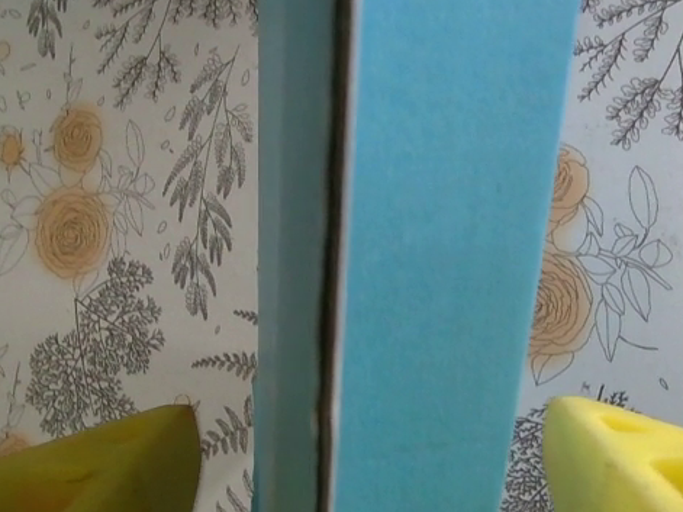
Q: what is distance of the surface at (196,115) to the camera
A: 23.4 cm.
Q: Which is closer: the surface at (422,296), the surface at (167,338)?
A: The surface at (422,296), it seems.
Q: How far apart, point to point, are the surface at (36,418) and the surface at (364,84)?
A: Somewhere around 25.6 cm.
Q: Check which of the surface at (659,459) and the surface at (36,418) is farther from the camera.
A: The surface at (36,418) is further away.
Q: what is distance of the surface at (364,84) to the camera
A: Looks like 5.3 cm.
